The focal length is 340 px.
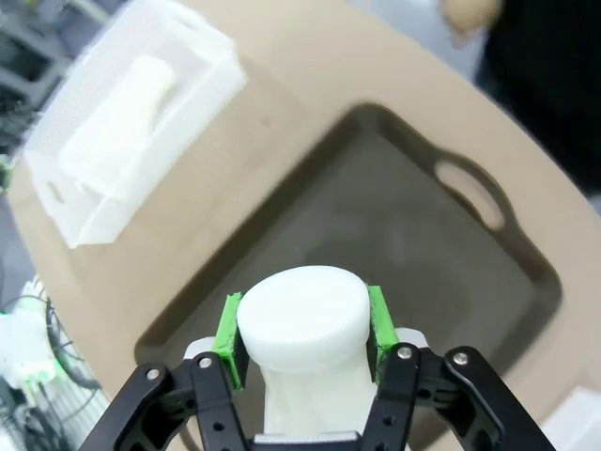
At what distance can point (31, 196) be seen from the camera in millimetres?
444

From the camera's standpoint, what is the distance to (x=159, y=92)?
0.37 m

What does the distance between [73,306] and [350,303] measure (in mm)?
444

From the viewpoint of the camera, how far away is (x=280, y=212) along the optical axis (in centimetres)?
33.7

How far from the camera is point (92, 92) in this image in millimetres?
395

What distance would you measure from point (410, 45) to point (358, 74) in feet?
0.25

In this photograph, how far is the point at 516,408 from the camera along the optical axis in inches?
2.77

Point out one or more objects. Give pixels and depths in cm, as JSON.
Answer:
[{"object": "tray", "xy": [423, 243], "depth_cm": 31.2}]

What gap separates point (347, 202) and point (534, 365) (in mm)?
264

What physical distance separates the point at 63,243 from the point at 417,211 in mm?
472

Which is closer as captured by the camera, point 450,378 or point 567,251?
point 450,378

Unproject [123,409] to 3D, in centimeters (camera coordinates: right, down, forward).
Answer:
(-5.1, 5.1, 8.0)

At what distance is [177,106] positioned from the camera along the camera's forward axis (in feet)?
1.00

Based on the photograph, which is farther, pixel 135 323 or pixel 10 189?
pixel 10 189

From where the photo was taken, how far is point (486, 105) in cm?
31.3

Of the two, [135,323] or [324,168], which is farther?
[135,323]

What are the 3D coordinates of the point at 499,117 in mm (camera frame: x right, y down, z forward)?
(213, -124, 309)

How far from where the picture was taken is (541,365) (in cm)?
27.4
